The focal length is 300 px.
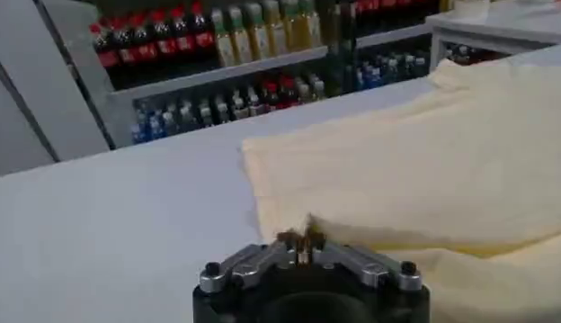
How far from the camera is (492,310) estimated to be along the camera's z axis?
0.580ft

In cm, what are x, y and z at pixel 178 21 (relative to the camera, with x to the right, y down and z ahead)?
(-37.4, -51.5, 109.0)

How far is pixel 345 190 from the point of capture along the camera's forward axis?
302mm

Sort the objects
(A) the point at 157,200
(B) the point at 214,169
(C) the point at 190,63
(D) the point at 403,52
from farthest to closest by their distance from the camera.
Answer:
(D) the point at 403,52 > (C) the point at 190,63 > (B) the point at 214,169 > (A) the point at 157,200

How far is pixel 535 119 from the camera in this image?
358 mm

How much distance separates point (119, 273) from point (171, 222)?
0.066 metres

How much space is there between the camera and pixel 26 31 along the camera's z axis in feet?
4.899

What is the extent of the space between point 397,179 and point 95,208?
0.344 metres

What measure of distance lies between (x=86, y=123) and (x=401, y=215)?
6.451ft

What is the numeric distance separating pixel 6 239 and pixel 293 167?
326mm

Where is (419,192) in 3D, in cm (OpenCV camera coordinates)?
(13.3, 2.9, 28.1)

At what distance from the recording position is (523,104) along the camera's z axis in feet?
1.289

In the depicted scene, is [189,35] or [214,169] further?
[189,35]

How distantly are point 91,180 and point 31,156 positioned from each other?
180.3cm

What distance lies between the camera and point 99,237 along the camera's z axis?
0.303 metres

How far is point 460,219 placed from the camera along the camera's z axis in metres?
0.245

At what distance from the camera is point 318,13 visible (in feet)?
3.870

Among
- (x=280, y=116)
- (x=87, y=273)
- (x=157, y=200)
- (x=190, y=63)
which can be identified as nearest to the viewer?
(x=87, y=273)

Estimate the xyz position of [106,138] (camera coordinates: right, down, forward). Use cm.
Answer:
(-64.6, -8.7, 110.2)

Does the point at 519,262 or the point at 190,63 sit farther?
the point at 190,63

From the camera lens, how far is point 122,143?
1.182 metres

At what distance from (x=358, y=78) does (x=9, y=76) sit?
1777 millimetres

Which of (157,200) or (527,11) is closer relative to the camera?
(157,200)
